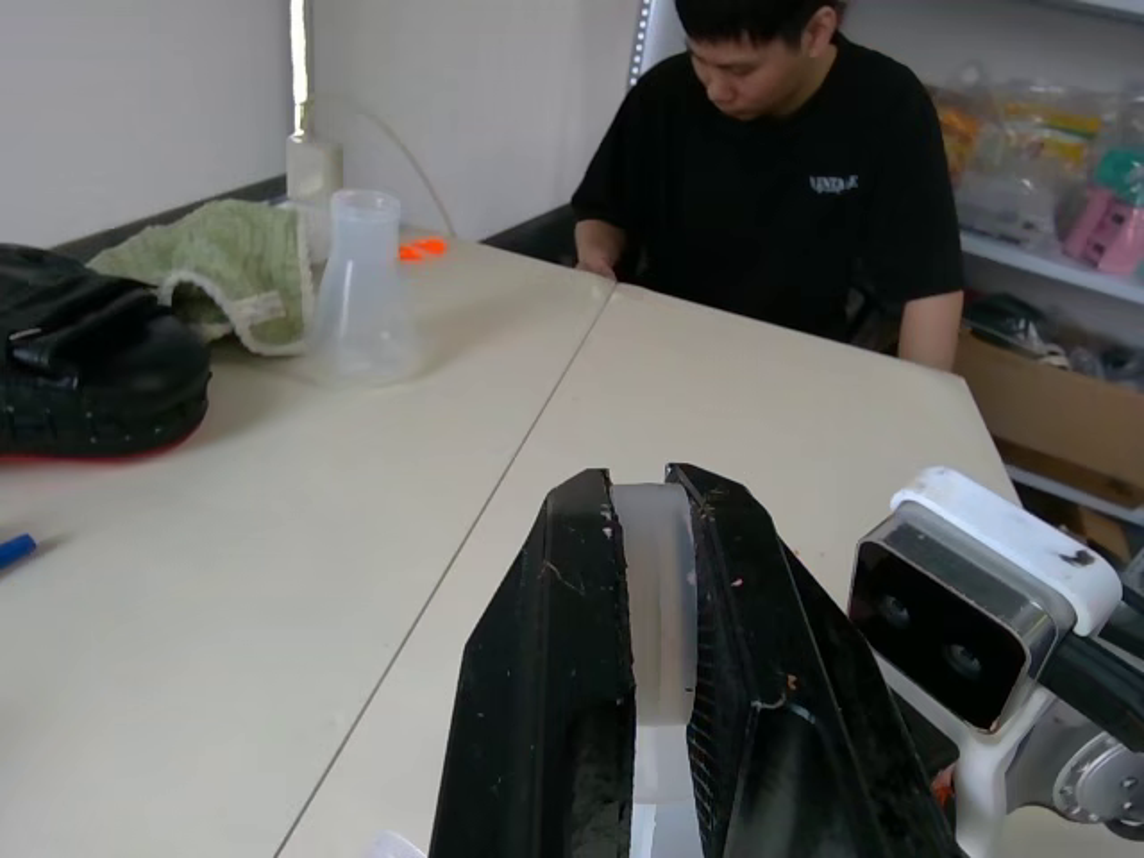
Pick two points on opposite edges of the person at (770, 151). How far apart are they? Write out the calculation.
Real size ≈ 48.4 cm
Opposite edges: (618, 110), (953, 202)
Apparent size = √((953 − 618)² + (202 − 110)²) = 347 px
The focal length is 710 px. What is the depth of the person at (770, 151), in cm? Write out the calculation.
Distance = focal length × real size ÷ apparent size = 710 × 48.4 ÷ 347 = 99.0 cm
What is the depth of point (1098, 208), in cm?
144.6
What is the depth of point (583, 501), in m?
0.084
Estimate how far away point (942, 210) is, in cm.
92.9
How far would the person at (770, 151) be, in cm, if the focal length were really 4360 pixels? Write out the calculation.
Distance = focal length × real size ÷ apparent size = 4360 × 48.4 ÷ 347 = 608.1 cm
